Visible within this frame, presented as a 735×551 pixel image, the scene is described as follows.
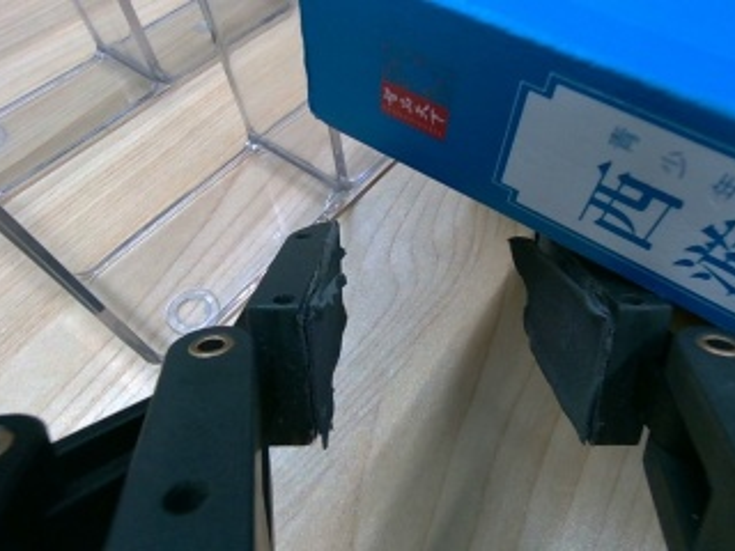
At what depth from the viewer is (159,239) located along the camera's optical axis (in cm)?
17.1

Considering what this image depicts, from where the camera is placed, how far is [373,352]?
0.14 m

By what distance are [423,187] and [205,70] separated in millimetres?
115

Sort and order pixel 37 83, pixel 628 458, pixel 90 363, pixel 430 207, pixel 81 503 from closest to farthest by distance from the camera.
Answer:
1. pixel 81 503
2. pixel 628 458
3. pixel 90 363
4. pixel 430 207
5. pixel 37 83

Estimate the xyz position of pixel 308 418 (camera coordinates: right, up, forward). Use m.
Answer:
(-0.009, -0.023, 0.082)

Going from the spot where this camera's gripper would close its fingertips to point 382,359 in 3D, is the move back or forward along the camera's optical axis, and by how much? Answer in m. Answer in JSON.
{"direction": "forward", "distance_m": 0.032}

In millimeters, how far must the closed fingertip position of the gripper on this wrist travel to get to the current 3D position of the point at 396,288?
45

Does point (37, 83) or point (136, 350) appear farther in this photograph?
point (37, 83)

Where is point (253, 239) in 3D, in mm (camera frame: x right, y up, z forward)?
(-37, 12, 169)

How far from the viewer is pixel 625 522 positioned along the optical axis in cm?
11.5

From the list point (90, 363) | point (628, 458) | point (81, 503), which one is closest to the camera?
point (81, 503)

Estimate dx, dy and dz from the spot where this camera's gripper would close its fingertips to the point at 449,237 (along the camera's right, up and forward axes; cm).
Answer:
(0.9, 1.5, 5.3)

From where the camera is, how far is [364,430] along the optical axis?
5.20 inches

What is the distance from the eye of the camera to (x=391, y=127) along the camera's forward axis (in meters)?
0.09

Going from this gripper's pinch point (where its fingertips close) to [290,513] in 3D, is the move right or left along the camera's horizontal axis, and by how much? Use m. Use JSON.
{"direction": "left", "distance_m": 0.037}

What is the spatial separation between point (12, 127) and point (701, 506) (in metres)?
0.25

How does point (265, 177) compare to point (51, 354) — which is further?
point (265, 177)

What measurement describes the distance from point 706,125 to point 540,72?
2.3 cm

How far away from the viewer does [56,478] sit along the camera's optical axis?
64 millimetres

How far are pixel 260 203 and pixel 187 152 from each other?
0.04 metres

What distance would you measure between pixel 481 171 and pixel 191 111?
0.512ft

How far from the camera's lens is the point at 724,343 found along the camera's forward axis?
66 millimetres

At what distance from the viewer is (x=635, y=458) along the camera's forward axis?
122 mm

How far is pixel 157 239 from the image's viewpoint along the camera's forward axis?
0.562 feet

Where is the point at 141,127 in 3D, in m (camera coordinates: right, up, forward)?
(-0.089, 0.058, 0.202)

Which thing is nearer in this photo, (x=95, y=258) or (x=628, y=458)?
(x=628, y=458)

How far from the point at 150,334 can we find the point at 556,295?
0.389 ft
